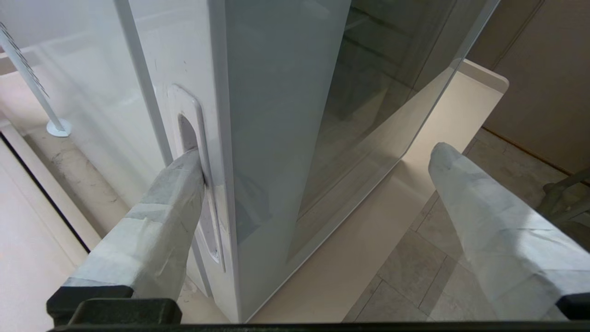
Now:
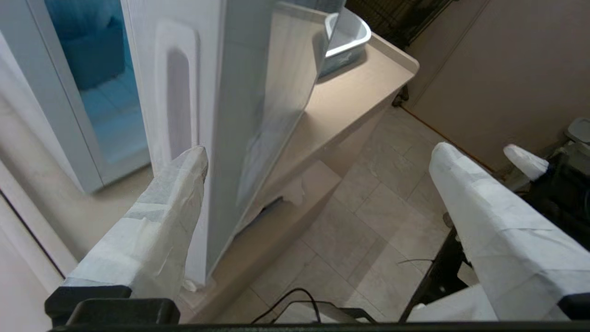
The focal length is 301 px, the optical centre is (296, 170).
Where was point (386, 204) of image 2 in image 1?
[449, 219]
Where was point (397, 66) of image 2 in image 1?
[482, 86]
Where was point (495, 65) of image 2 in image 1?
[565, 57]
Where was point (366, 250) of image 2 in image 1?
[435, 272]
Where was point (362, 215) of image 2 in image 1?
[426, 233]
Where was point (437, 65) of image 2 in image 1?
[493, 63]
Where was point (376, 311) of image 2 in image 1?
out of view
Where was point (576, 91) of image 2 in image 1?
out of view
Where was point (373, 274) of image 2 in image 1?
[445, 299]
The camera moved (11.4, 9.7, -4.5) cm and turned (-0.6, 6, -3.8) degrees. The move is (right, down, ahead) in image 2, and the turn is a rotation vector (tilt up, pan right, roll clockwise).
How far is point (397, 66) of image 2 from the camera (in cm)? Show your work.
Match in image 1: (482, 86)
Lens distortion: small
With the camera's turn undone = (482, 86) rotated by (0.6, -6, 3.8) degrees = (446, 98)
Shift in x = 446 - 397 = 49 px
Pixels from centre = 446 - 296 = 150 px
Depth = (focal length × move right - pixels from centre × move ahead) / shift = (301 × 11.4 - 150 × (-4.5)) / 49 = (3431.4 - (-675)) / 49 = 4106.4 / 49 = 83.8 cm
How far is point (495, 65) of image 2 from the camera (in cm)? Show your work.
Match in image 1: (565, 57)
Lens distortion: small
With the camera's turn undone = (565, 57) rotated by (0.6, -6, 3.8) degrees = (520, 79)
Shift in x = 520 - 495 = 25 px
Pixels from centre = 520 - 296 = 224 px
Depth = (focal length × move right - pixels from centre × move ahead) / shift = (301 × 11.4 - 224 × (-4.5)) / 25 = (3431.4 - (-1008)) / 25 = 4439.4 / 25 = 177.6 cm
